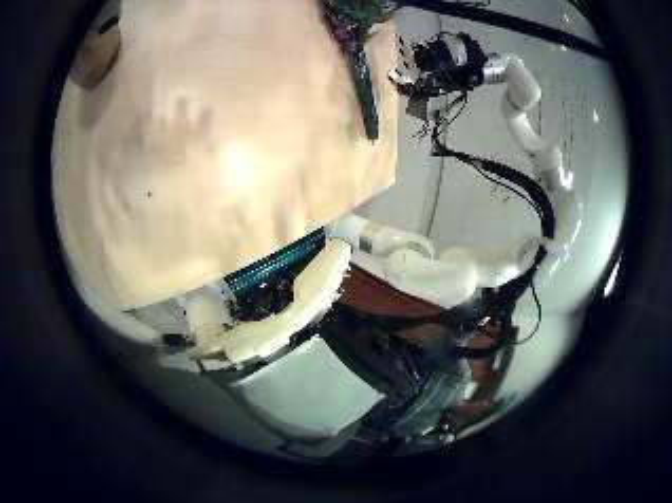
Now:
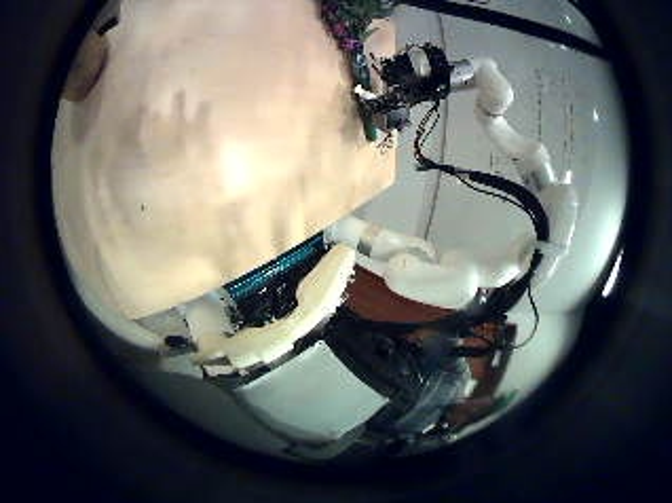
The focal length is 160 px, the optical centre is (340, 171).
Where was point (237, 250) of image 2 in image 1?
[238, 244]
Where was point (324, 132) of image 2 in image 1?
[325, 131]
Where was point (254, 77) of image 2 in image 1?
[257, 77]
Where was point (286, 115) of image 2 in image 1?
[287, 114]
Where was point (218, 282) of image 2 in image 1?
[218, 273]
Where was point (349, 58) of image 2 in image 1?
[351, 60]
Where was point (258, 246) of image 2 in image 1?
[259, 240]
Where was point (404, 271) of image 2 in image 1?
[404, 267]
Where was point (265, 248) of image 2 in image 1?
[265, 242]
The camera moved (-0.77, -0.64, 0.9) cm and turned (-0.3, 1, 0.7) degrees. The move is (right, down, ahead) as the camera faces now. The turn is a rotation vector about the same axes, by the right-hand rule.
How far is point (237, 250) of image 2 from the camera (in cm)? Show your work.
Match in image 1: (238, 244)
Lens distortion: too large to triangulate
Depth by eye ≈ 25.9 cm
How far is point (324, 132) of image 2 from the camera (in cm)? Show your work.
Match in image 1: (325, 131)
Lens distortion: small
Corrected for the turn = (325, 131) rotated by (0.3, -1, -0.7) degrees = (322, 130)
Parallax in x = 322 − 324 = -2 px, too small to triangulate
Depth by eye ≈ 38.5 cm
